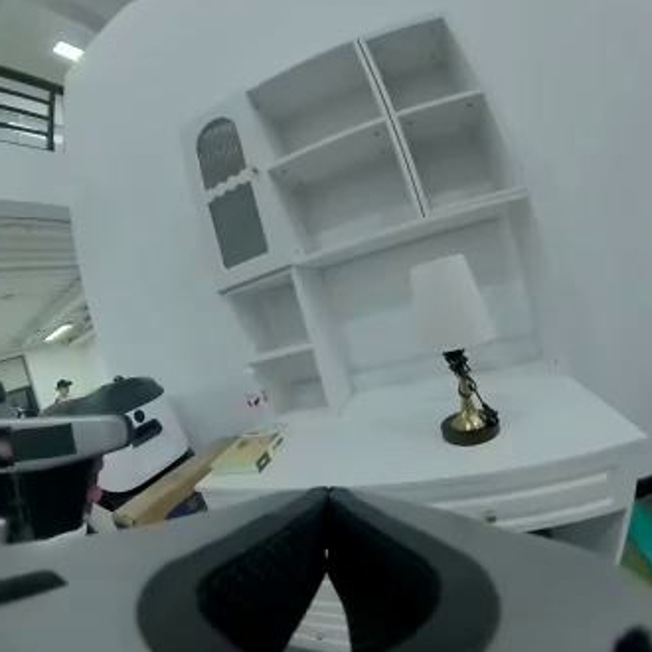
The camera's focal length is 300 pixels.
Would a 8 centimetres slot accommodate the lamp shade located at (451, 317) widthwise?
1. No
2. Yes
1. No
